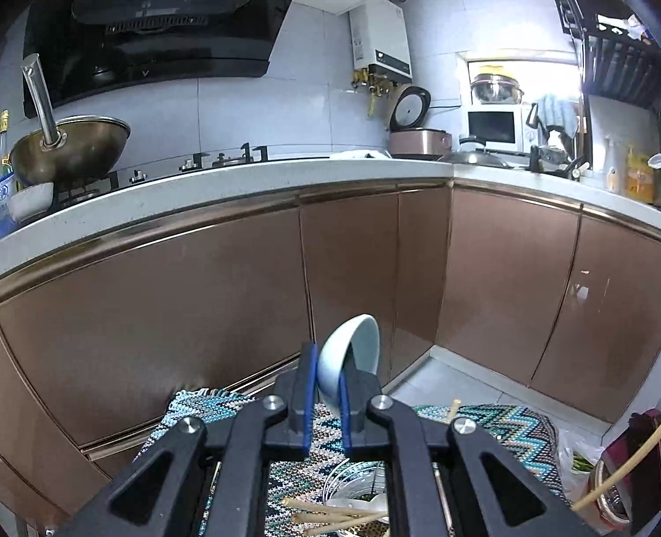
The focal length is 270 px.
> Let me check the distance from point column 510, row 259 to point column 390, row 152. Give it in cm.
83.9 centimeters
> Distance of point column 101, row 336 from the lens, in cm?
27.9 centimeters
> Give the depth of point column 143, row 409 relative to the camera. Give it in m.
0.339 meters
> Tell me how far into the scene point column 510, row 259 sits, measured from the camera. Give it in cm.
71.3 centimeters
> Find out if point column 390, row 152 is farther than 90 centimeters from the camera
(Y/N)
Y
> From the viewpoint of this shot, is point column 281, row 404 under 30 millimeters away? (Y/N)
N
